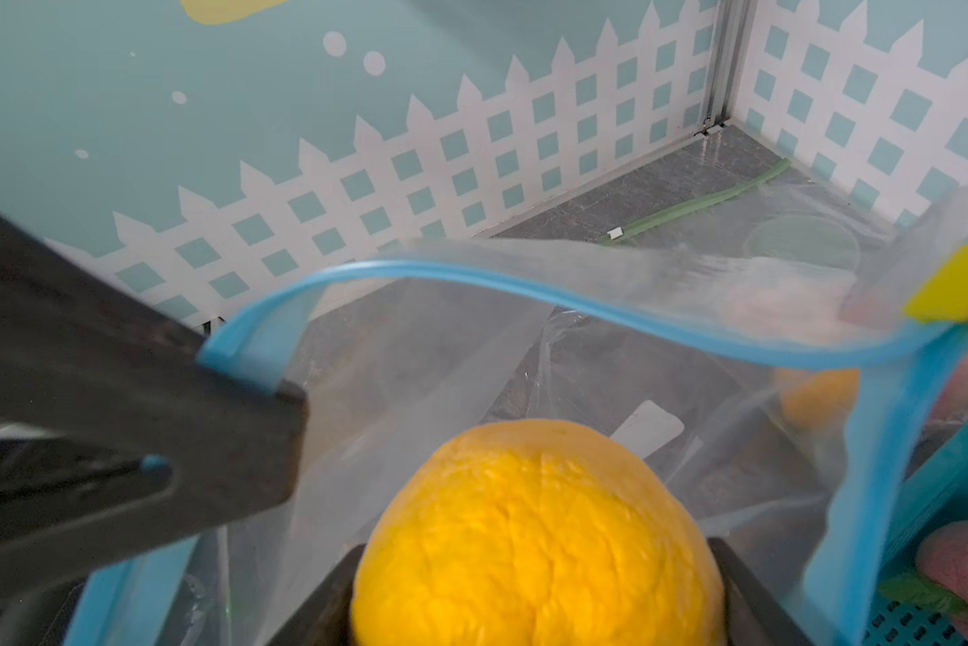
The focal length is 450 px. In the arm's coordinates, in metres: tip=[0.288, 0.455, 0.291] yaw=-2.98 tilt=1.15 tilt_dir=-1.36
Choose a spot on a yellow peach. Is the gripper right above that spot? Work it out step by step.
Yellow peach: at (537, 564)
Where the gripper would land: (539, 584)
Error right in the image ≈ 0.002 m
Error up in the image ≈ -0.001 m
Image right, in the arm's axes = (cos(yaw), sin(yaw)) = (cos(-2.98), sin(-2.98)) = (-0.987, -0.161)
Image up, in the arm's axes = (-sin(yaw), cos(yaw)) = (0.161, -0.987)
Move = error right × image right + error up × image up = 0.002 × (-0.987, -0.161) + (-0.001) × (0.161, -0.987) = (-0.002, 0.001) m
New position = tip + move = (0.288, 0.455) + (-0.002, 0.001) = (0.286, 0.456) m
Length of the move = √((-0.002)² + 0.001²) = 0.002 m
Lined up (within 0.02 m)? 0.002 < 0.02, so yes
